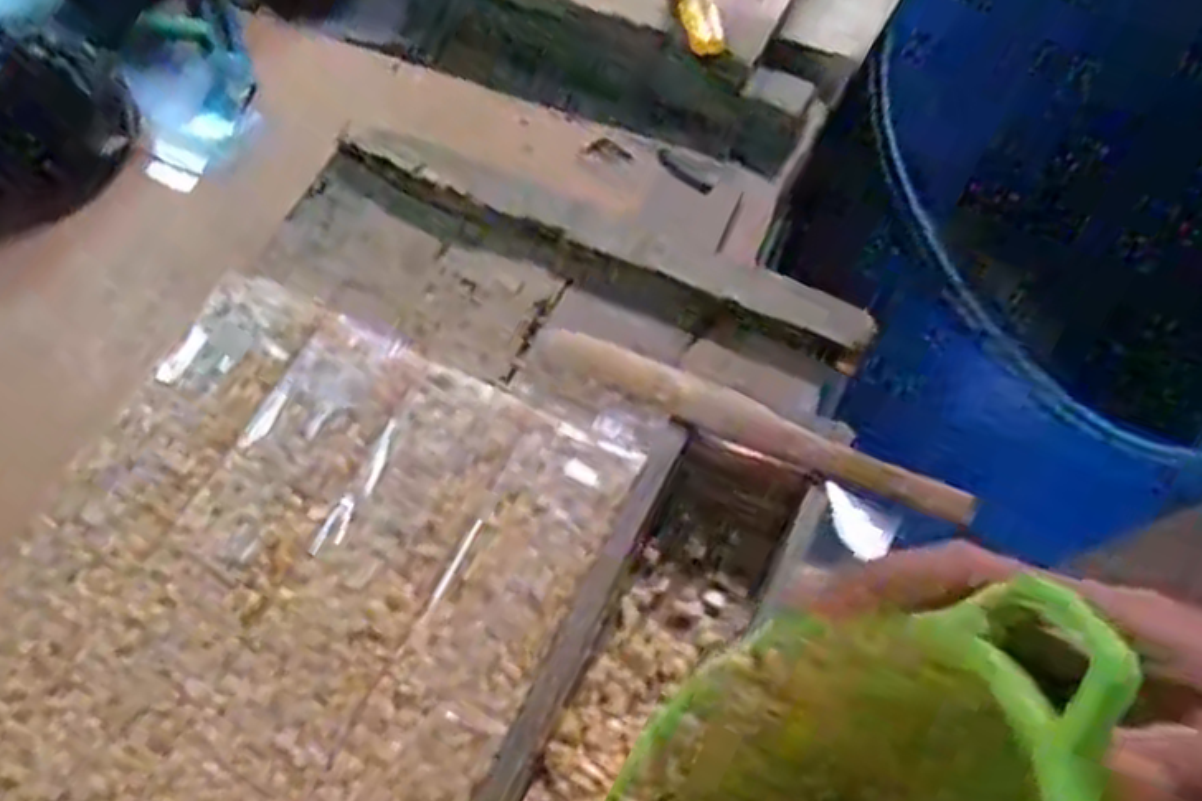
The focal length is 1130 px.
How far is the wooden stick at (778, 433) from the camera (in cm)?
56.2
